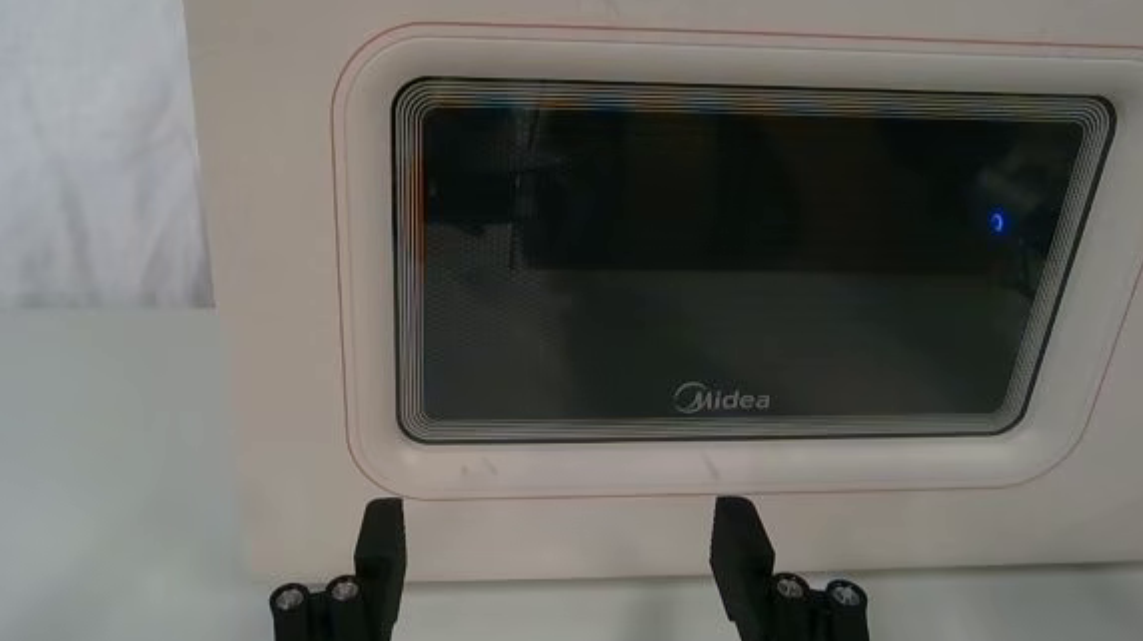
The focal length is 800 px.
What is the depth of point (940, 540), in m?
0.30
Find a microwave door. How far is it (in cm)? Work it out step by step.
Location: (708, 274)
Opposite edges: (394, 260), (1074, 260)
Size in pixels = 1074 - 394 = 680 px
Real size ≈ 22.6 cm
Distance from the camera = focal length · real size / size in pixels = 800 · 22.6 / 680 = 26.6 cm
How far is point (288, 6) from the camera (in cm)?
20.7
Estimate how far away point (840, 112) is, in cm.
23.6
